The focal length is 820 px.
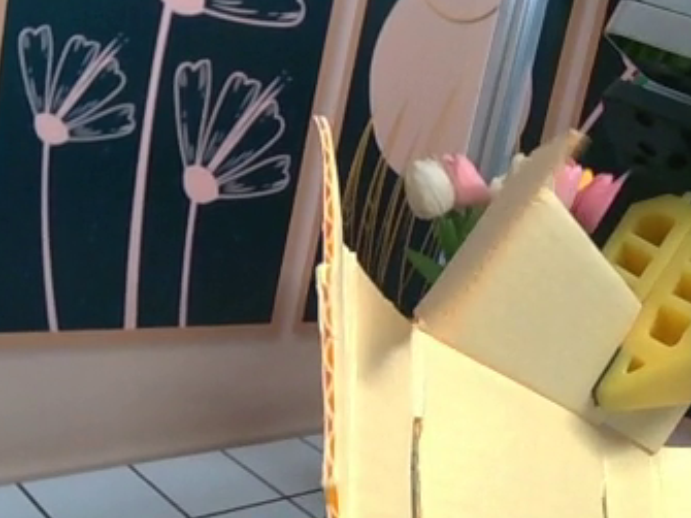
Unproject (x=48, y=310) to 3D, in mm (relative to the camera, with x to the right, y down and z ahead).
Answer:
(-242, 42, 660)

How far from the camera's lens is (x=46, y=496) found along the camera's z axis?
62.4cm

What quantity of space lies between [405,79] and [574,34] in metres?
0.210

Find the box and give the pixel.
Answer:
[541, 494]

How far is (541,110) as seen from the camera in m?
0.956

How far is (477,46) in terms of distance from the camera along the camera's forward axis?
3.117ft

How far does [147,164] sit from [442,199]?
263mm

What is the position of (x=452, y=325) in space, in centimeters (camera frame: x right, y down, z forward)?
(2.3, 1.4, 17.5)

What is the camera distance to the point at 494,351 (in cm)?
18.8

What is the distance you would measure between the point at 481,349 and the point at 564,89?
2.666ft

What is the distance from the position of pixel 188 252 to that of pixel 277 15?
0.230 metres

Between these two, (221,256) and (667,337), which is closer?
(667,337)

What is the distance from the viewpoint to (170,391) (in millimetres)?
767

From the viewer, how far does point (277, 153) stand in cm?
78.5

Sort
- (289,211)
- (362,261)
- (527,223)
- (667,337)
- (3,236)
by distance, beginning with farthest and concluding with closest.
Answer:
(362,261), (289,211), (3,236), (667,337), (527,223)

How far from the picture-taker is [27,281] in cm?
64.2

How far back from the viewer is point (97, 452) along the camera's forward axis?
2.362 ft

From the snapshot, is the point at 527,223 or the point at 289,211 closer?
the point at 527,223
